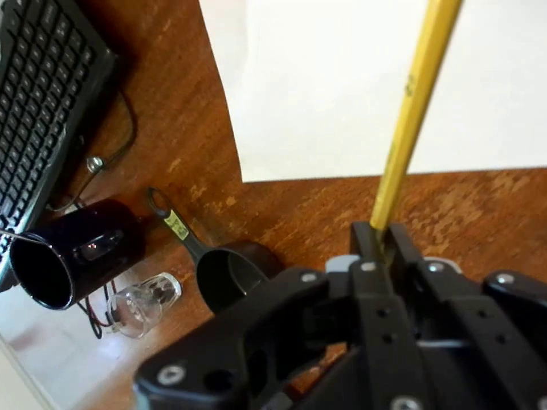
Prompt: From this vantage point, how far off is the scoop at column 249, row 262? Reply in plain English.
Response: About 36.8cm from the camera.

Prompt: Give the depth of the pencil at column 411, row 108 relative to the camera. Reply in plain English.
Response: Close to 10.8cm.

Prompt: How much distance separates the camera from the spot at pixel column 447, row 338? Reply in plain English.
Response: 10.0cm or so.

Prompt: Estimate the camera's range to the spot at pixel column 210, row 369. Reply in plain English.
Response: The camera is 8.7cm from the spot at pixel column 210, row 369.

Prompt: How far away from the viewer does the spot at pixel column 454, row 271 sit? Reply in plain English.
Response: Approximately 12.3cm.

